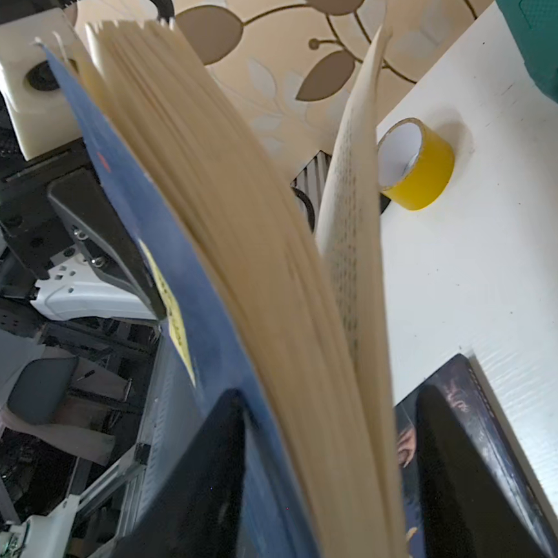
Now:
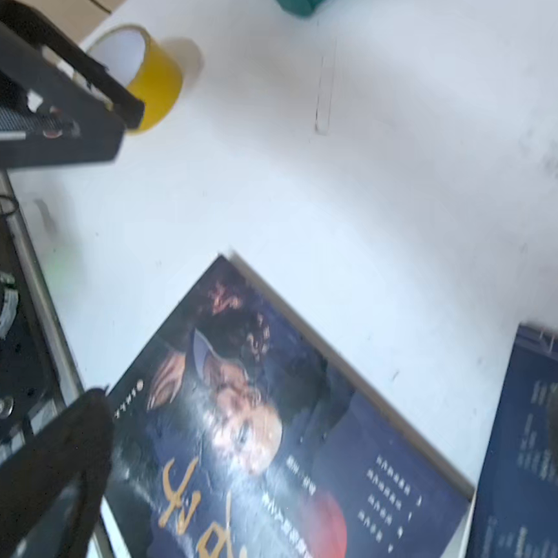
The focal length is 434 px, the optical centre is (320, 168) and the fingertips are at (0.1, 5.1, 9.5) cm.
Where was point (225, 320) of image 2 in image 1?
[453, 419]
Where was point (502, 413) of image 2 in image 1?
out of view
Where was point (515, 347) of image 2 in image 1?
out of view
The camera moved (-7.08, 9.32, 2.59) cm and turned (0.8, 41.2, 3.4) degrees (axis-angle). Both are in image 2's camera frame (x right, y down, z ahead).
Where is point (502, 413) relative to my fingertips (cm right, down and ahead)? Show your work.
Same point in image 1: out of view, so can't triangulate
Estimated depth: about 22.4 cm
Right of the camera: about 9.3 cm
Down from the camera: about 11.8 cm
From the fingertips = (right, down, depth) - fingertips = (9.3, 11.8, 22.4) - (0.1, 5.1, 9.5) = (9.2, 6.7, 12.9) cm
Would closing now pinch that exact spot? no
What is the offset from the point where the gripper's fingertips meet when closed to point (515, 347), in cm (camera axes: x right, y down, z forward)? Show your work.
Same point in image 1: out of view, so can't triangulate
Estimated depth: about 23.7 cm
Right of the camera: about 10.6 cm
Down from the camera: about 9.1 cm
From the fingertips = (right, down, depth) - fingertips = (10.6, 9.1, 23.7) - (0.1, 5.1, 9.5) = (10.5, 4.0, 14.2) cm
Would closing now pinch that exact spot? no
